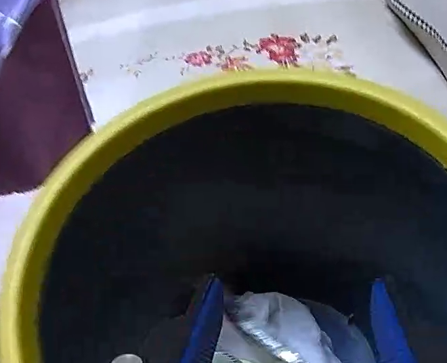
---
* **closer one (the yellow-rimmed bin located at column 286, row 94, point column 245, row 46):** the yellow-rimmed bin located at column 286, row 94
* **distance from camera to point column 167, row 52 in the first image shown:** 43.7in
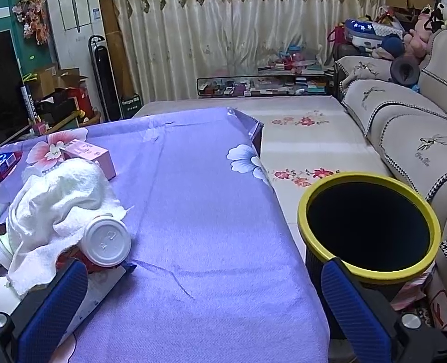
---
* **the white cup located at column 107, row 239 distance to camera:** 9.1in
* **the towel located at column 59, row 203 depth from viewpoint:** 9.7in
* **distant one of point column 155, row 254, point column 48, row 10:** point column 48, row 10
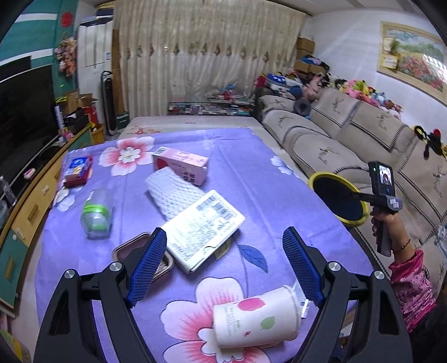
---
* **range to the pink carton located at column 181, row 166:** 13.6in
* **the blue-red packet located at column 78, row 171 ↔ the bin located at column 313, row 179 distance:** 25.7in
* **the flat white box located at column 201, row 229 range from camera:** 9.2in
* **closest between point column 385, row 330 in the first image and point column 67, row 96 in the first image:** point column 385, row 330 in the first image
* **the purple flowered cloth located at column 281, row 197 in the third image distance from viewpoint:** 14.1in
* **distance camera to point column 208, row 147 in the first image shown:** 9.2in
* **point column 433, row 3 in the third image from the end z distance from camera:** 30.7in
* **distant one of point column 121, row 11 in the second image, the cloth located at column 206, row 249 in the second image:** point column 121, row 11 in the second image
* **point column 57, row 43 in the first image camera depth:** 16.0in
